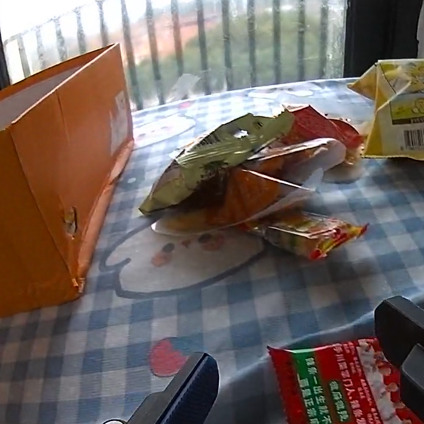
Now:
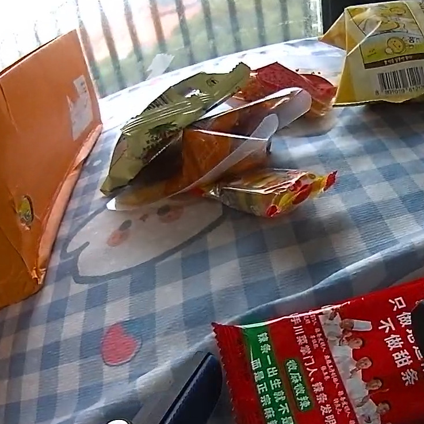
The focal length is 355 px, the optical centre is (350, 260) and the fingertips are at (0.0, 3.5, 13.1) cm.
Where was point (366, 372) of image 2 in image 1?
[394, 394]
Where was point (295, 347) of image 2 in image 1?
[337, 371]
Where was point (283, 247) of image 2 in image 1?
[319, 285]
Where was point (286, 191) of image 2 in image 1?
[328, 238]
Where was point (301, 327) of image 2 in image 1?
[342, 355]
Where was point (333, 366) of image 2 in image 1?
[368, 388]
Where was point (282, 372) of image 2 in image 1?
[326, 390]
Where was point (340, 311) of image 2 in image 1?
[374, 344]
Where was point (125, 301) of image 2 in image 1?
[172, 319]
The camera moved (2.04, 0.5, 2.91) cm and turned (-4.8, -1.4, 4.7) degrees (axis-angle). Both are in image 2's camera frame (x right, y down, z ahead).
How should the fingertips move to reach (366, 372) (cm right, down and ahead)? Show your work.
In image 1: (394, 394)
Lens distortion: small
Corrected for the turn = (394, 394) rotated by (4.8, 1.4, -4.7) degrees = (411, 357)
Disparity in x = 411 − 366 = 45 px
Pixels from centre = 411 − 350 = 61 px
Depth = (focal length × move right − pixels from centre × move ahead) / disparity = (355 × 2.04 − 61 × 2.91) / 45 = (724.2 − 177.51) / 45 = 546.69 / 45 = 12.1 cm
Right of the camera ≈ 0.6 cm
Down from the camera ≈ 4.0 cm
From the fingertips = (right, down, depth) − fingertips = (0.6, 4.0, 12.1) − (0.0, 3.5, 13.1) = (0.6, 0.5, -1.0) cm
Between the fingers? yes
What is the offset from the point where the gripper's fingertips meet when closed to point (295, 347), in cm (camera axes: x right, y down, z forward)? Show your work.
In image 1: (337, 371)
Lens distortion: small
Corrected for the turn = (337, 371) rotated by (4.8, 1.4, -4.7) degrees = (354, 339)
Disparity in x = 354 − 295 = 59 px
Pixels from centre = 354 − 350 = 4 px
Depth = (focal length × move right − pixels from centre × move ahead) / disparity = (355 × 2.04 − 4 × 2.91) / 59 = (724.2 − 11.64) / 59 = 712.56 / 59 = 12.1 cm
Right of the camera = (x − centre x) × depth / focal length = (295 − 350) × 12.1 / 355 = -1.9 cm
Down from the camera = (y − centre y) × depth / focal length = (347 − 260) × 12.1 / 355 = 3.0 cm
From the fingertips = (right, down, depth) − fingertips = (-1.9, 3.0, 12.1) − (0.0, 3.5, 13.1) = (-1.9, -0.5, -1.0) cm
Between the fingers? yes
